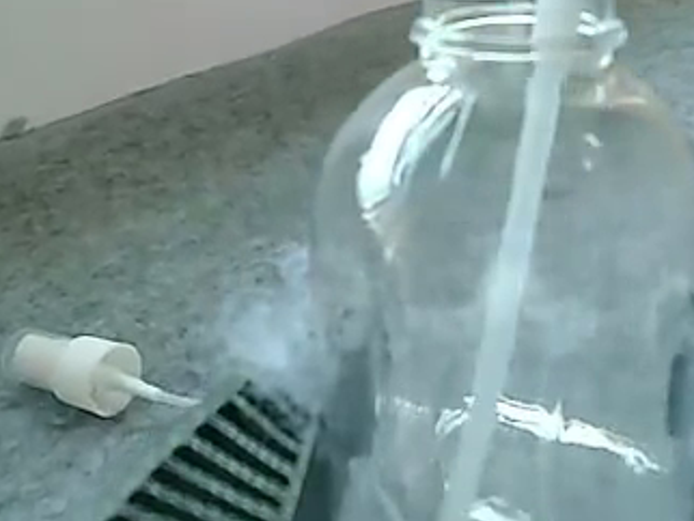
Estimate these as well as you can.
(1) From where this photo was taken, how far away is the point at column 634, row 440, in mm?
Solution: about 91 mm
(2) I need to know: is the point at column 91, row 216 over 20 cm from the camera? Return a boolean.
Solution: true
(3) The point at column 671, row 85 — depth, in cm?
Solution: about 49.0 cm
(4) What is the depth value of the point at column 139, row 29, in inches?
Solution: about 20.0 in
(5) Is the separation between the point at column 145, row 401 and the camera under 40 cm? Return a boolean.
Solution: true
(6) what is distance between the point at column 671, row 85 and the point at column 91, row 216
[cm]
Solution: about 29.4 cm
